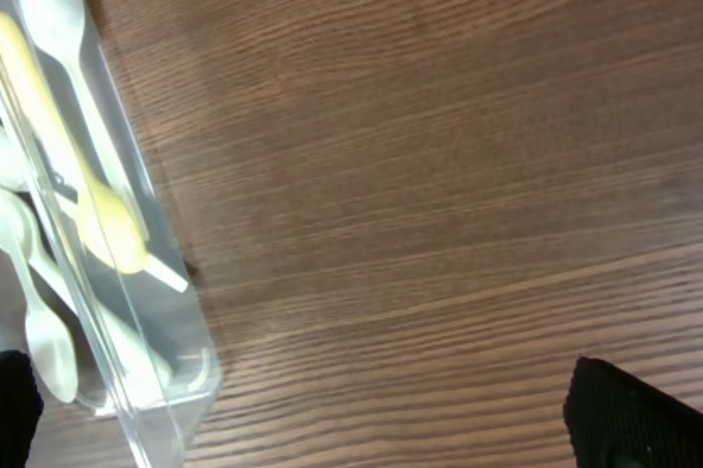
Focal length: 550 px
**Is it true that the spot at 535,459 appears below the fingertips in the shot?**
Yes

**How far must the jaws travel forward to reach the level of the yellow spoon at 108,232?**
Approx. 18 centimeters

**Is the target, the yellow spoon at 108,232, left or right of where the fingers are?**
Left

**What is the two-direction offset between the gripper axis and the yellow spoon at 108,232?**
Left 10 centimeters, down 8 centimeters

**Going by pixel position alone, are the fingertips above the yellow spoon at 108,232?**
No

